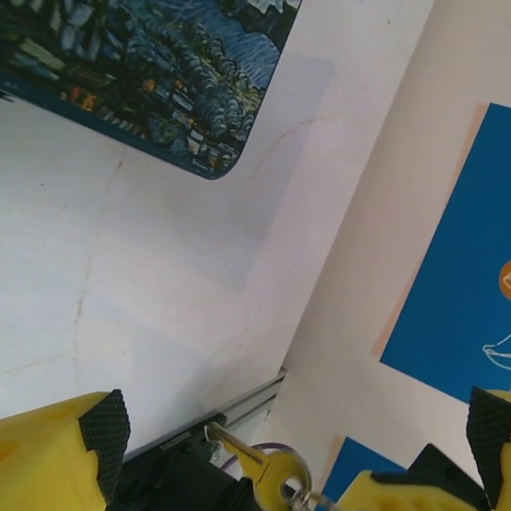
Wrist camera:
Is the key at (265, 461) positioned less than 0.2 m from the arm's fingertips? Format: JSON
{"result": false}

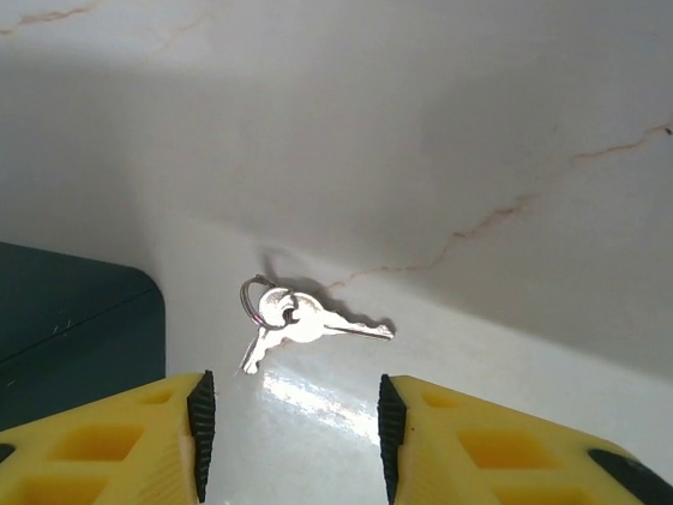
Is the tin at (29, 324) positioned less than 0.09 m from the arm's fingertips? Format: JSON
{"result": true}

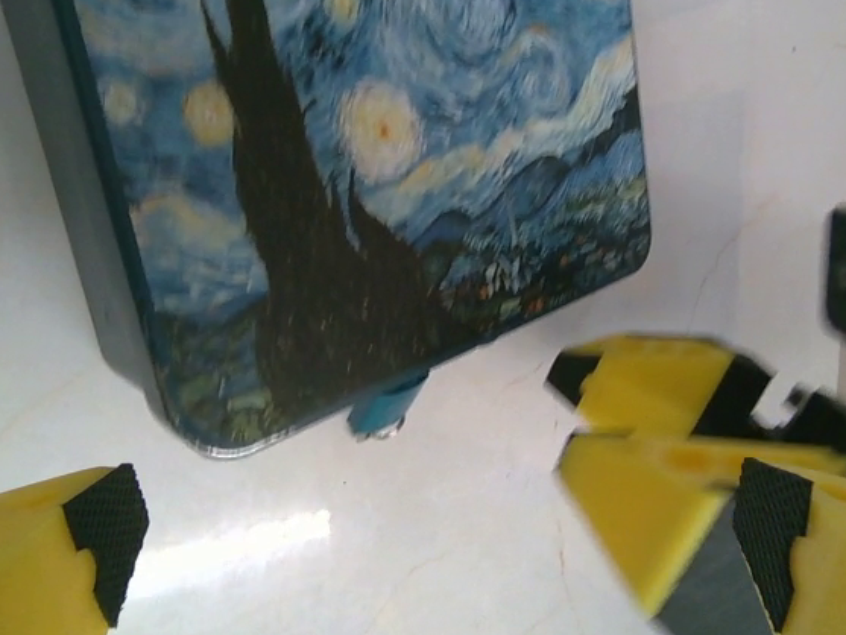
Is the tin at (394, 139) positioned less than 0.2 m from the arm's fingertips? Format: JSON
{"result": true}

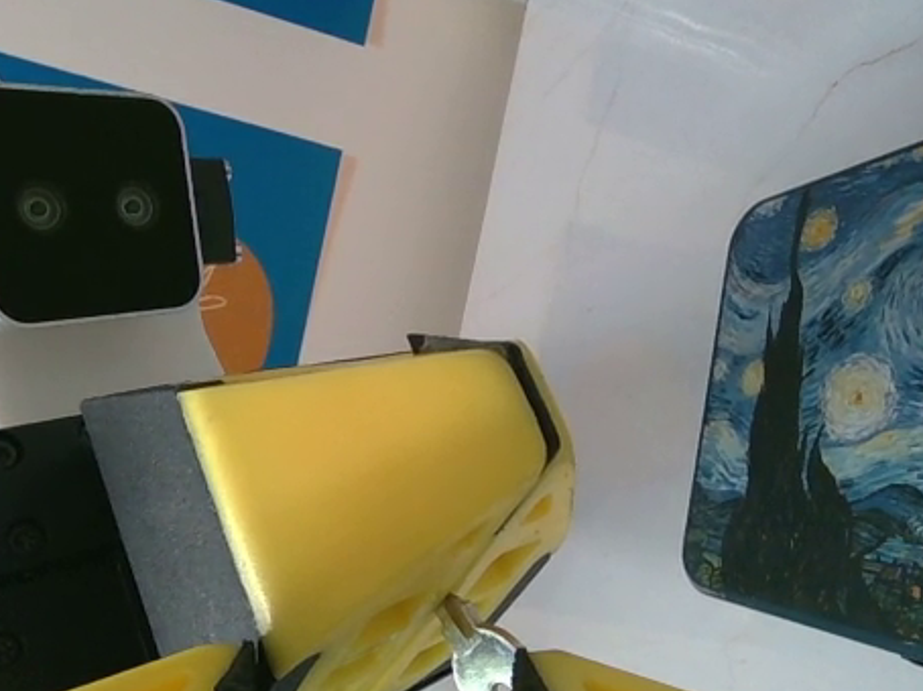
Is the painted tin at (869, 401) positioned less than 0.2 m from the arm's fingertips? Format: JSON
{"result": true}

